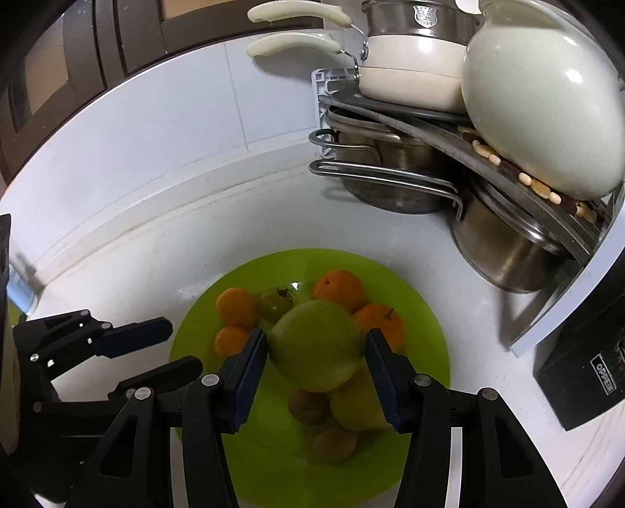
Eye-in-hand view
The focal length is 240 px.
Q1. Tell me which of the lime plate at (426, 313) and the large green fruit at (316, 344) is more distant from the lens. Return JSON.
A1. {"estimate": "lime plate"}

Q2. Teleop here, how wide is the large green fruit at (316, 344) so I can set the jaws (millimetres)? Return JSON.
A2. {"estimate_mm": 44}

